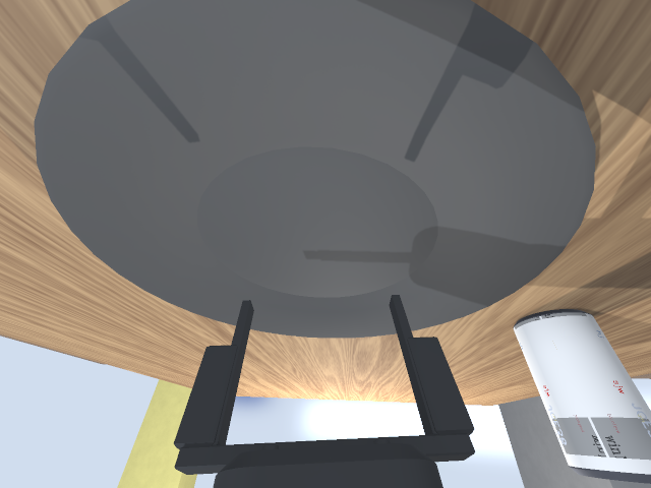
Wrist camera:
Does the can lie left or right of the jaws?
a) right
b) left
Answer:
a
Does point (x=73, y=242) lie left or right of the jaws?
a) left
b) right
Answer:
a
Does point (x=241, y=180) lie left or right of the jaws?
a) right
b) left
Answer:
b
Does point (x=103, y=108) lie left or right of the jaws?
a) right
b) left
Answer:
b
